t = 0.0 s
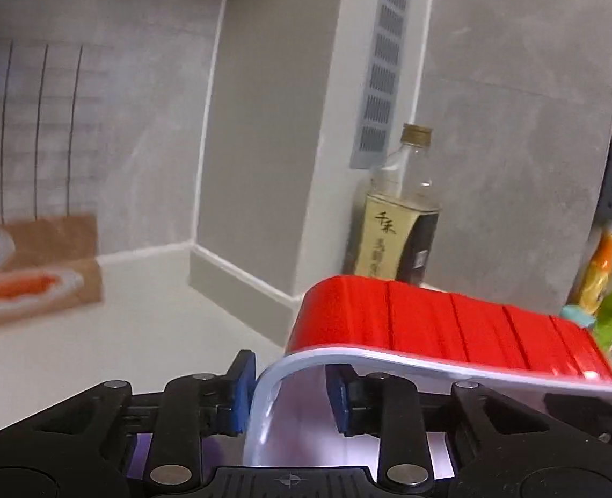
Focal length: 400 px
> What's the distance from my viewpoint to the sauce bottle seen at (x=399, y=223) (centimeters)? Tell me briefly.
42.2 cm.
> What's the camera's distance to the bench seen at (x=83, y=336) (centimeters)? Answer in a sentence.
Its depth is about 38.5 cm.
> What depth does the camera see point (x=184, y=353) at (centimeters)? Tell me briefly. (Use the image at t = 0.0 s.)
About 40.3 cm from the camera.
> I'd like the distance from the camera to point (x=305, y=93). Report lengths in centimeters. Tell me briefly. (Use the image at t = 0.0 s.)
Depth: 39.6 cm.
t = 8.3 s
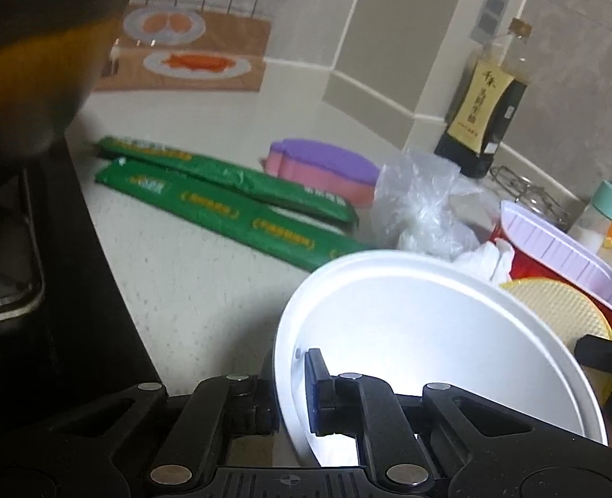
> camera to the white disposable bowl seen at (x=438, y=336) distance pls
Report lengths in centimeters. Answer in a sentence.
It's 19.8 cm away.
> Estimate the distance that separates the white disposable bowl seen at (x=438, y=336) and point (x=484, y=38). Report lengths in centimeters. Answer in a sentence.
It's about 55.4 cm.
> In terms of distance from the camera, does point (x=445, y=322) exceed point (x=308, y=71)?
no
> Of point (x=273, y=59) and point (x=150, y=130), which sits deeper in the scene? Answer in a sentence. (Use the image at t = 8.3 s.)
Point (x=273, y=59) is further.
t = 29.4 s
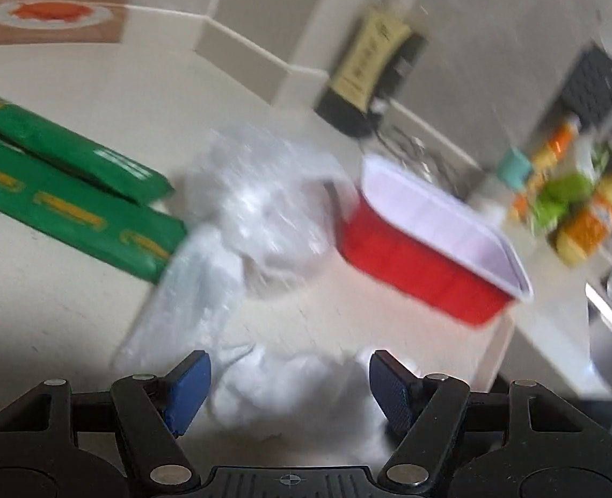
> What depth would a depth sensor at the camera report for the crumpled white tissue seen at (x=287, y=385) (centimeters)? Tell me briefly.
18.6 cm, roughly.
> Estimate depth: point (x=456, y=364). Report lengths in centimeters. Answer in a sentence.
The camera is 27.1 cm from point (x=456, y=364).
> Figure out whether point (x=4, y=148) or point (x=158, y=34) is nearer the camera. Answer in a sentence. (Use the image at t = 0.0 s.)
Pretty sure it's point (x=4, y=148).
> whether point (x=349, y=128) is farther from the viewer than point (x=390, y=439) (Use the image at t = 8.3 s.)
yes
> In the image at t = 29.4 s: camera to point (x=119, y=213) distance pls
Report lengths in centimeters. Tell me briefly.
20.9 cm or so.
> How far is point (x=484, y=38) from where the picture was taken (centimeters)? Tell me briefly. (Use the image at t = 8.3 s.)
Maybe 53.3 cm.
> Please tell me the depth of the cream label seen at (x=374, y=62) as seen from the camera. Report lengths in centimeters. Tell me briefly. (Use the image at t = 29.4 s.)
Roughly 48.3 cm.
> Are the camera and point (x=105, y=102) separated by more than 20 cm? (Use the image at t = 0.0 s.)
yes
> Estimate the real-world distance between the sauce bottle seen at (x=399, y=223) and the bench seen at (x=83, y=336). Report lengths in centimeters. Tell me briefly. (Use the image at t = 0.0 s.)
Best guess: 36.8 cm.
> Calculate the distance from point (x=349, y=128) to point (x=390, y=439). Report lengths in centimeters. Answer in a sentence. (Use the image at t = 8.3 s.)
That's roughly 56.2 cm.
